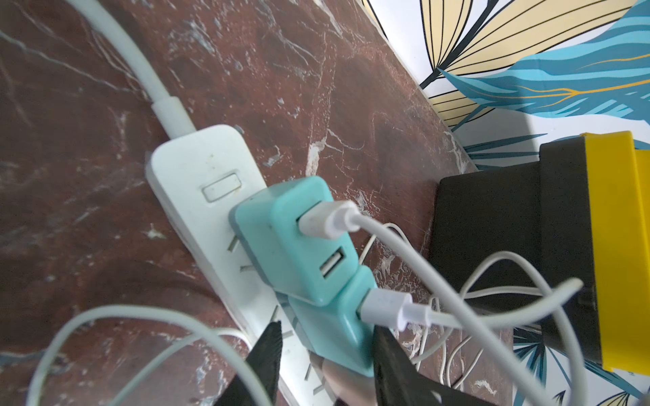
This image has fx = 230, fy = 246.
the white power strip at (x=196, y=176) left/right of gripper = Left.
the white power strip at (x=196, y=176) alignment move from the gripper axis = 0.054 meters left, 0.053 meters up.
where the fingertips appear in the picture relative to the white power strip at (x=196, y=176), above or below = Below.
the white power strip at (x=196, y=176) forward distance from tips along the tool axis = 0.029 meters.
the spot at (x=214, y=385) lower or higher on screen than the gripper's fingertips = Lower.
